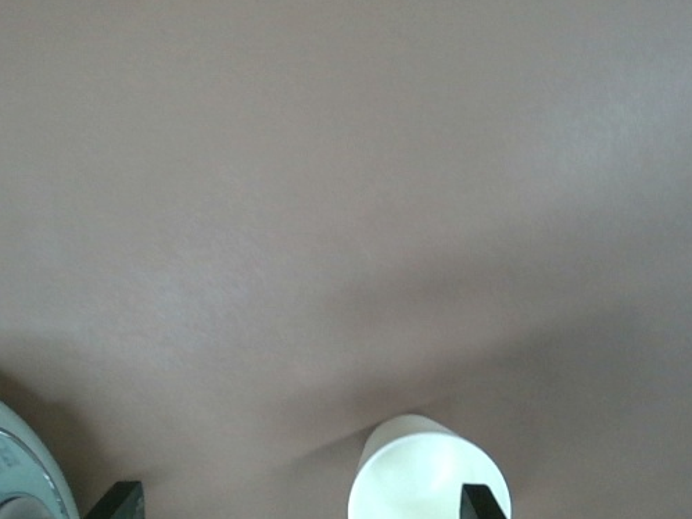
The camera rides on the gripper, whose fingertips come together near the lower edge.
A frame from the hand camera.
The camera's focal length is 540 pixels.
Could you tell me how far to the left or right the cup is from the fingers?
right: 6.0 centimetres
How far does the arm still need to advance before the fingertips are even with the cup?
16.6 centimetres
